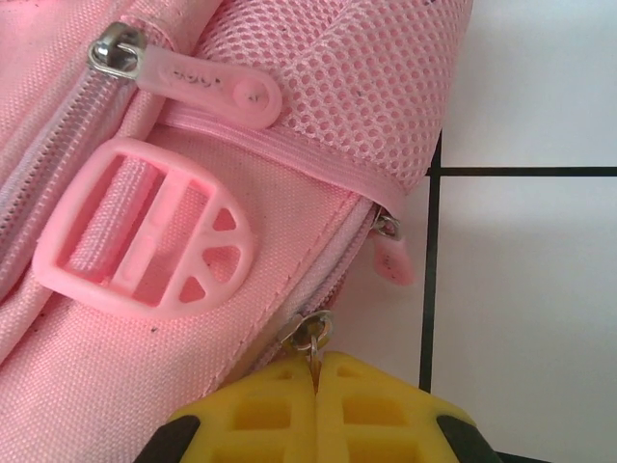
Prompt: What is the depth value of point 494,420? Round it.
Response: 5 in.

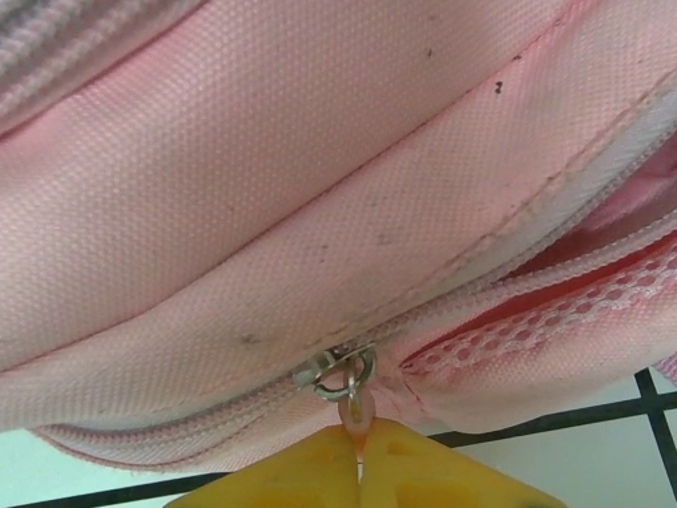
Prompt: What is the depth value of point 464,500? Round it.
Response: 3 in.

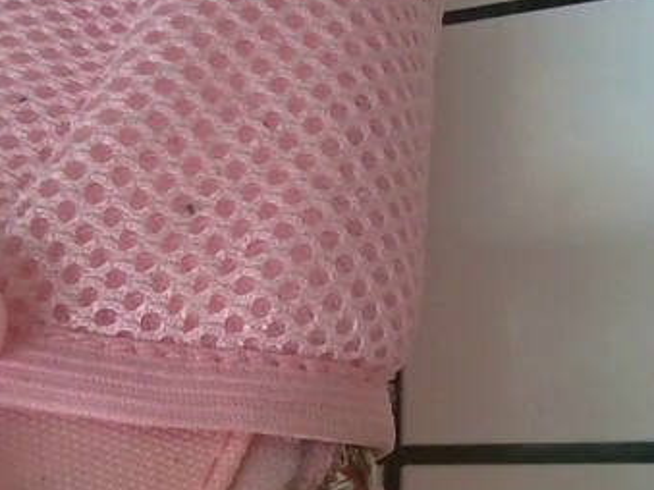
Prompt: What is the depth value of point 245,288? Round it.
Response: 4 in.

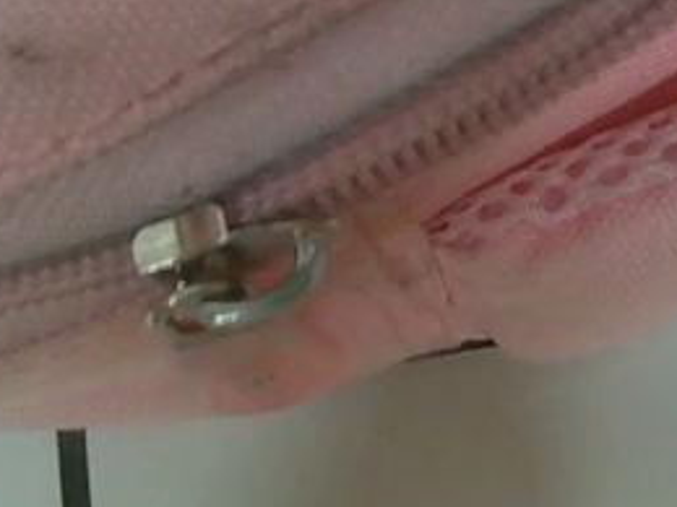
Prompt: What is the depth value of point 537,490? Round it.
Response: 5 in.

